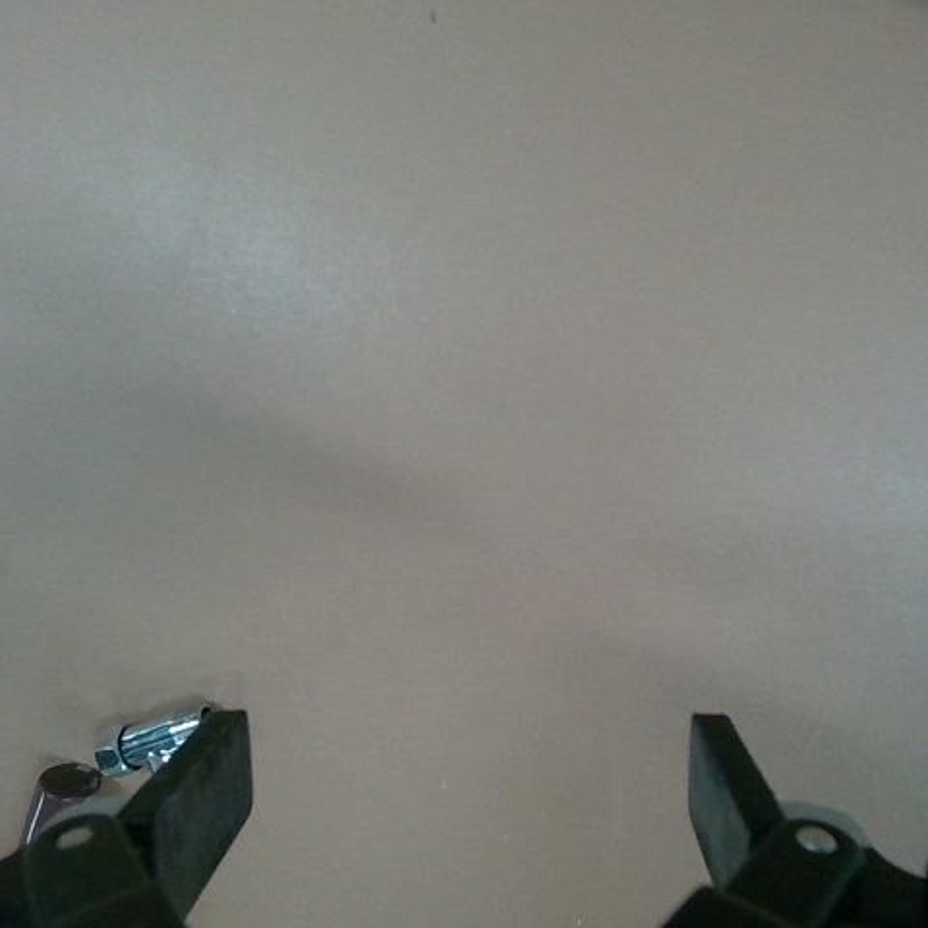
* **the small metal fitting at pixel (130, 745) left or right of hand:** Left
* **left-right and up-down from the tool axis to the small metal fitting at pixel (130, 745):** 19.0 centimetres left and 9.8 centimetres down
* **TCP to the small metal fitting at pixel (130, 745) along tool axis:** 21.3 centimetres
